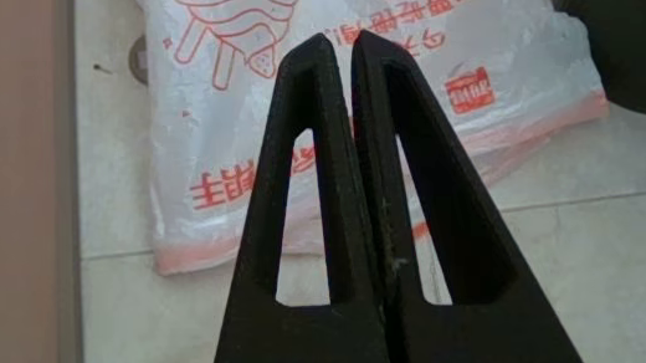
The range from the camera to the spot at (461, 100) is 69 centimeters.
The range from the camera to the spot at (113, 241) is 70 centimeters.
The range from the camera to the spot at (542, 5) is 72 centimeters.
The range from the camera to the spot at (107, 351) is 67 centimeters.
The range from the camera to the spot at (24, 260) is 55 centimeters.
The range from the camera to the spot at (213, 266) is 70 centimeters.
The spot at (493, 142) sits 69 centimeters from the camera.
